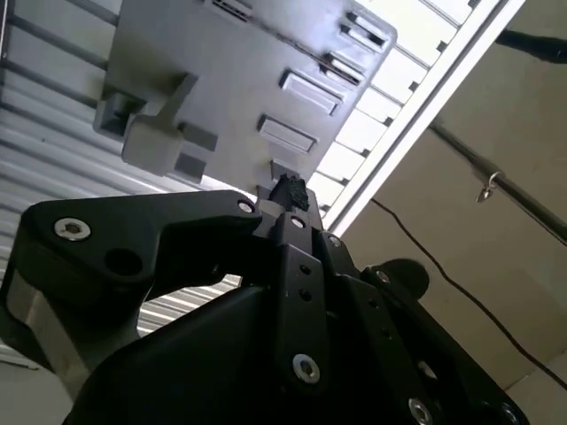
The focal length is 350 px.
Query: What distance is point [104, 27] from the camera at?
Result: Its depth is about 0.293 m.
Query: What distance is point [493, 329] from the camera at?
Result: Its depth is about 1.939 m.
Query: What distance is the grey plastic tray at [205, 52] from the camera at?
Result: Its depth is about 0.303 m.
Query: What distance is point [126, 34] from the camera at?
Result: Its depth is about 0.293 m.
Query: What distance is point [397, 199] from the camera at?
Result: Its depth is about 1.386 m.
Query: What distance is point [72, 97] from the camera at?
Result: Its depth is about 0.322 m.
